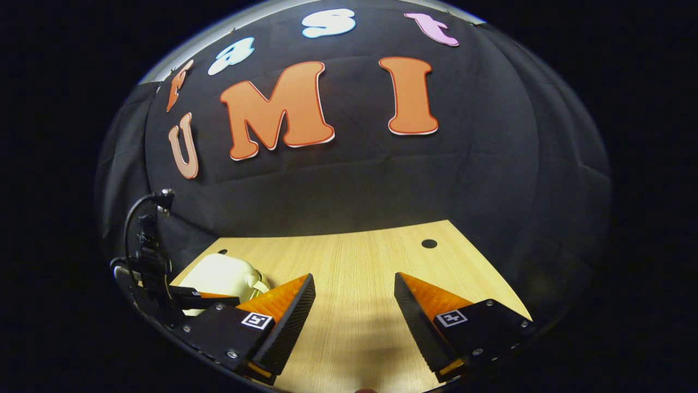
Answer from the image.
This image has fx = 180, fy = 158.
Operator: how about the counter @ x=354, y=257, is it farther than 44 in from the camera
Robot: No.
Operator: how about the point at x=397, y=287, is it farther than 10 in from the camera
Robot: No.
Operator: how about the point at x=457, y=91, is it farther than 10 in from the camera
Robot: Yes.
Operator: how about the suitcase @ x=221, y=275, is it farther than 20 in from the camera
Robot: No.
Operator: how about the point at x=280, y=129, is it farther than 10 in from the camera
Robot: Yes.
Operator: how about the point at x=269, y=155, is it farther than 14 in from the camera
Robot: Yes.
